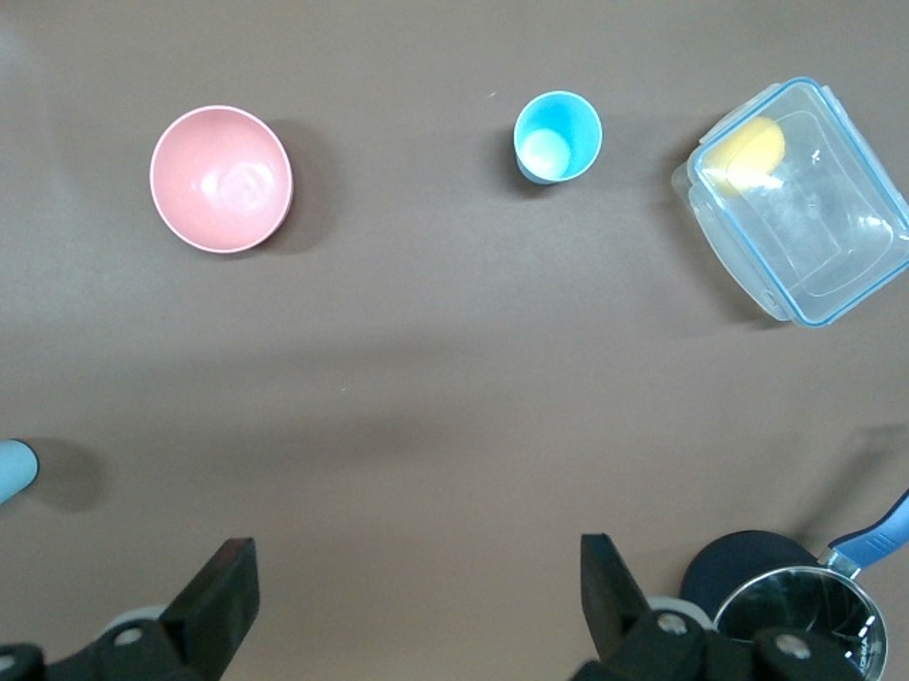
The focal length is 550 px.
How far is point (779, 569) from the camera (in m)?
0.521
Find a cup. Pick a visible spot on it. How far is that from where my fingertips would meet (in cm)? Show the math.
Where the fingertips would meet: at (421, 542), depth: about 16.4 cm
Cup: at (557, 128), depth: about 54.6 cm
Ahead = object depth - fingertip depth = 54.6 - 16.4 = 38.2 cm
Right of the fingertips: about 11.0 cm
Down from the fingertips: about -27.4 cm
Straight-line distance = sqrt(ahead^2 + right^2 + down^2) = sqrt(38.2^2 + 11.0^2 + (-27.4)^2) = 48.3 cm
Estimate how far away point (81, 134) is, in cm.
55.9
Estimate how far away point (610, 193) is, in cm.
55.8
